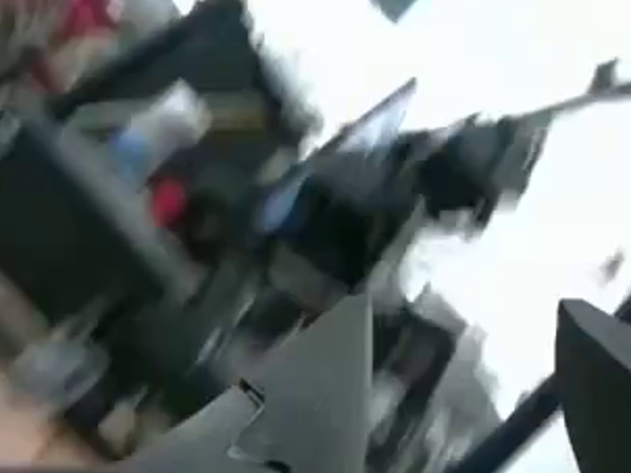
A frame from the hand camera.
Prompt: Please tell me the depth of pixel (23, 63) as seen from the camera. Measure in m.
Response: 3.40 m.

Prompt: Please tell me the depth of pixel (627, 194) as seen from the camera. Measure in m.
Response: 2.30 m.

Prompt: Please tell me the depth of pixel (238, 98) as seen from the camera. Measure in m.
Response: 1.35 m.

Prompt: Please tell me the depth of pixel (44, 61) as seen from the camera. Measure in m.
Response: 3.42 m.

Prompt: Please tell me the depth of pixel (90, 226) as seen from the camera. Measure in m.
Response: 0.89 m.

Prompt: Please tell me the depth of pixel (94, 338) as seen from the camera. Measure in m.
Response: 0.76 m.

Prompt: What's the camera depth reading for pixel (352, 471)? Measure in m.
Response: 0.09 m.

